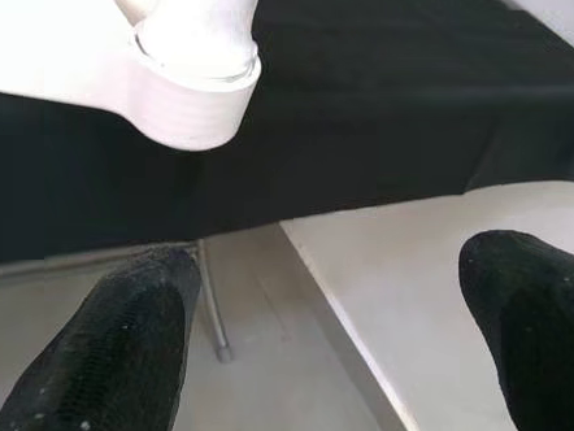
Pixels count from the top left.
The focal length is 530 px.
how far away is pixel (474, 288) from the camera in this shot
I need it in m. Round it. 0.09 m
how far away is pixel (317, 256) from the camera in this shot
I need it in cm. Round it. 102 cm
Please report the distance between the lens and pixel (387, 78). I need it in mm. 357 mm
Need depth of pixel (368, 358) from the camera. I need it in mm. 947 mm
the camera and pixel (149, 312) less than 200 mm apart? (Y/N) Y
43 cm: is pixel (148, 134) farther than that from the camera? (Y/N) N
